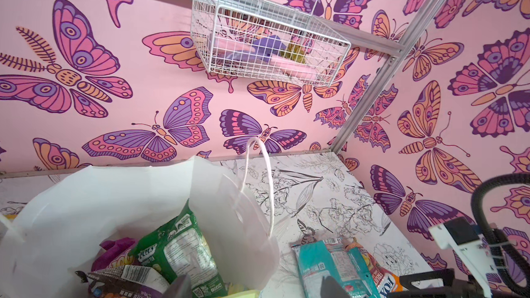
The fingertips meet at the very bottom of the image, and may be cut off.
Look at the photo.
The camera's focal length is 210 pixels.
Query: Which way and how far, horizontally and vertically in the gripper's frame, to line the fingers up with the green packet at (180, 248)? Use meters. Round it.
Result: The gripper should go 0.09 m left and 0.10 m down.
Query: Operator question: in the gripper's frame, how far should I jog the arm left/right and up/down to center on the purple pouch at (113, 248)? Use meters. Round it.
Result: Move 0.20 m left and 0.13 m down.
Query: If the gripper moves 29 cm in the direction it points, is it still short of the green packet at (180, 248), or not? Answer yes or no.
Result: No
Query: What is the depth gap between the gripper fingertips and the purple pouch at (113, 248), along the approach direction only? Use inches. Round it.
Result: 6 in forward.
